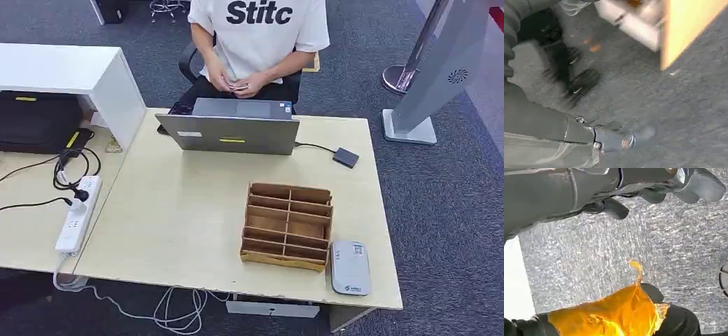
Which one's nearer, pixel (523, 262) or pixel (711, 206)? Tell me briefly.
Should be pixel (711, 206).
Any idea how far pixel (575, 282) is from pixel (706, 306)? Tell me briefly.
Roughly 18.9 inches.
Give an estimate of the distance between pixel (660, 230) and pixel (711, 206). Answer in a sentence.
The distance is about 5.7 inches.
Is it pixel (575, 282) or pixel (706, 306) that's closer to the camera? Tell me briefly.
pixel (706, 306)
What's the 3D distance pixel (523, 262) to pixel (625, 248)? Tell me briefly.
About 22.4 inches.
Pixel (661, 245) is less than 20 inches from camera, true?
No.
At what distance from the camera does pixel (625, 248) appear? Answer in a sentence.
That's 28.1 inches.
Need depth of pixel (660, 230) from the camera. Tell me briefly.
Depth: 24.6 inches.
